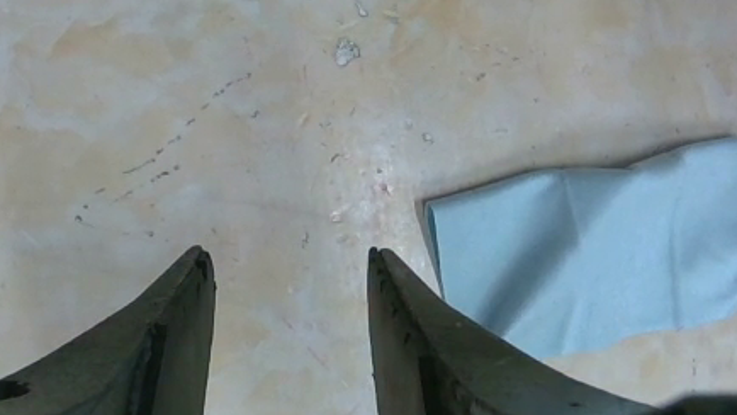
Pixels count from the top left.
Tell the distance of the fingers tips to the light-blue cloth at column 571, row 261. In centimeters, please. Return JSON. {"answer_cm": 12.2}
